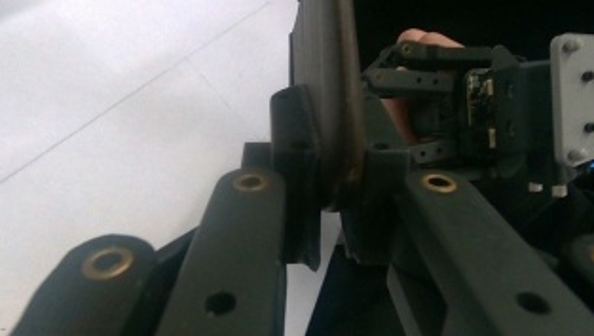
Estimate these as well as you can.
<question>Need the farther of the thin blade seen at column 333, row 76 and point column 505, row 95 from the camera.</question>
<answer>Point column 505, row 95</answer>
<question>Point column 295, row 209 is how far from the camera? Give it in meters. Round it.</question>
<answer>Roughly 0.09 meters</answer>
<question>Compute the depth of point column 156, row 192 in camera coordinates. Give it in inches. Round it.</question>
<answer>Roughly 10 inches</answer>
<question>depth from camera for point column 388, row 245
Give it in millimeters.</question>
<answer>Roughly 90 millimeters</answer>
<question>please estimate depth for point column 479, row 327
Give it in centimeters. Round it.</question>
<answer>Roughly 5 centimeters</answer>
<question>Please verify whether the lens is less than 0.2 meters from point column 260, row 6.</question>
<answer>No</answer>
